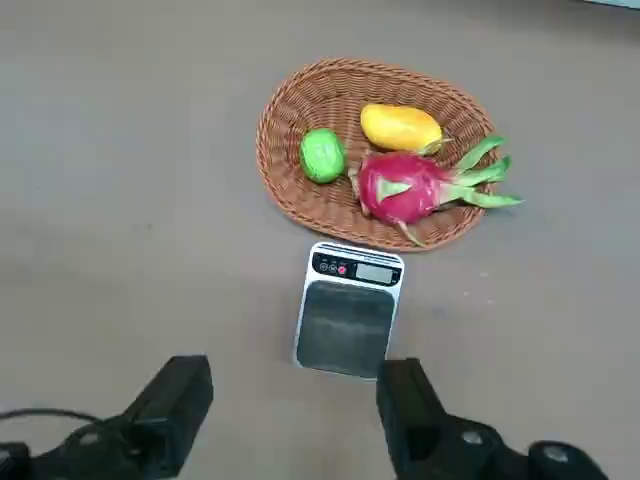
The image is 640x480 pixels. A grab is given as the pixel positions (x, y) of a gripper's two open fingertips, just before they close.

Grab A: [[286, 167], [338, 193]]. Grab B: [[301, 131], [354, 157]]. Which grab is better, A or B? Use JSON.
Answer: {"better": "B", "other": "slips"}

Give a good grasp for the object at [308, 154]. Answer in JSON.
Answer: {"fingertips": [[293, 164], [350, 149]]}

